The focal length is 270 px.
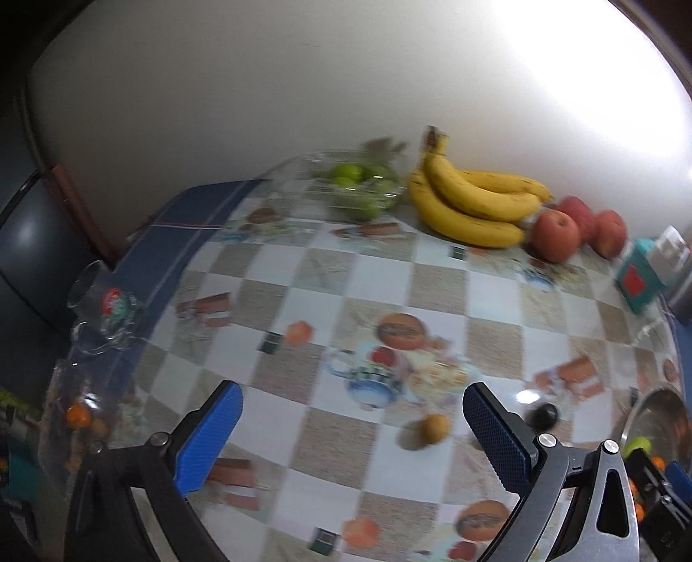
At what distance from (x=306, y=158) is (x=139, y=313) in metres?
0.364

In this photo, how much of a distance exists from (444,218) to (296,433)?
0.292 meters

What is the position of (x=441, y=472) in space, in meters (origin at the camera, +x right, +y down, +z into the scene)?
(0.076, 0.140, 0.180)

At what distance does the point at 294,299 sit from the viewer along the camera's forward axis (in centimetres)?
29.3

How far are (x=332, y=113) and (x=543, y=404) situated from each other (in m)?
0.486

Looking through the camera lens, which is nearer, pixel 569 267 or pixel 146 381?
pixel 146 381

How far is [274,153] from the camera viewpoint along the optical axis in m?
0.435

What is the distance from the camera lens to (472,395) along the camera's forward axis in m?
0.099

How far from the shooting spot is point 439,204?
308mm

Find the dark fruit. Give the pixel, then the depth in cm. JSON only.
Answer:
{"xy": [544, 416], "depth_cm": 17.1}

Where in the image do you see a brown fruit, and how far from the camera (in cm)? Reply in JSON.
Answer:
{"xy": [434, 428], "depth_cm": 18.3}

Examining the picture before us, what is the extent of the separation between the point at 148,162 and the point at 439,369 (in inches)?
32.10

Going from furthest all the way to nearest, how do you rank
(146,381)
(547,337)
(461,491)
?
(146,381) → (547,337) → (461,491)

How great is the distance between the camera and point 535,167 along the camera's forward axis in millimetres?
308

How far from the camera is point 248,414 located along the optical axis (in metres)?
0.225

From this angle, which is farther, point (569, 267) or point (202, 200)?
point (202, 200)

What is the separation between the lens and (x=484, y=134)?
1.009 ft

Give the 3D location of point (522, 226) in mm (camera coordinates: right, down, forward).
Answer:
(260, -118, 329)

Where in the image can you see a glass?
(106, 303)

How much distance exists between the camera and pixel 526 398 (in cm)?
20.1
